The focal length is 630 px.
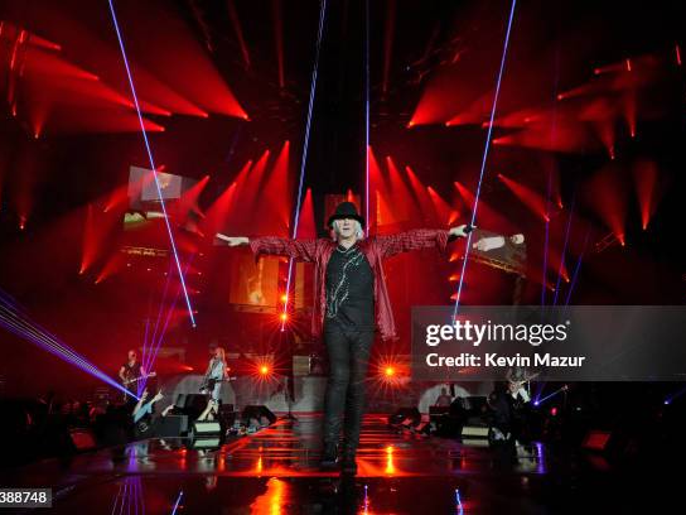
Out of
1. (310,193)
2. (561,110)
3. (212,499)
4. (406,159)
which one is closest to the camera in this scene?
(212,499)

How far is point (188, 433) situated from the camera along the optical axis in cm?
944

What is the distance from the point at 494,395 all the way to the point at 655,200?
206 inches

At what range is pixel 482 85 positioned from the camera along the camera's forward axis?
52.4 ft

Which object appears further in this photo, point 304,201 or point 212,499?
point 304,201

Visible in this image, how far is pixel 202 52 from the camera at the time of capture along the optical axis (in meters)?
15.1

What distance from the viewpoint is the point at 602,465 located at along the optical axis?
15.4 ft

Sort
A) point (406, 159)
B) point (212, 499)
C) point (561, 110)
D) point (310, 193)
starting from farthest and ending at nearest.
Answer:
point (310, 193) > point (406, 159) > point (561, 110) > point (212, 499)

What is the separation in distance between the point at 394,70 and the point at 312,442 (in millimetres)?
10928

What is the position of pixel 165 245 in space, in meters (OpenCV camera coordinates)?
(-8.02, -0.54, 28.36)

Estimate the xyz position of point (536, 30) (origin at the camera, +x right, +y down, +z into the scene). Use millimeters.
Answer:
(3976, -4650, 12883)

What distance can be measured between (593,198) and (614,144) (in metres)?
1.59

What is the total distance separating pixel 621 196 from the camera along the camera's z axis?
1263 cm

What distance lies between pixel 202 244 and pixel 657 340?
2130cm

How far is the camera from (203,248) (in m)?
29.3

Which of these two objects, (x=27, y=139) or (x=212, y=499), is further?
(x=27, y=139)

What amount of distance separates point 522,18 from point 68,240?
40.3 feet

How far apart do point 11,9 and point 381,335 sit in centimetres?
940

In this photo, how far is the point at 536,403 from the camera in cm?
1271

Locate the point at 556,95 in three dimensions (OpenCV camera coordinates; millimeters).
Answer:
(4886, -3705, 14338)

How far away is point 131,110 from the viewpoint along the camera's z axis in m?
16.4

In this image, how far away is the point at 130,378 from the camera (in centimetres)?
1236

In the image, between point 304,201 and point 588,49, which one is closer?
point 588,49
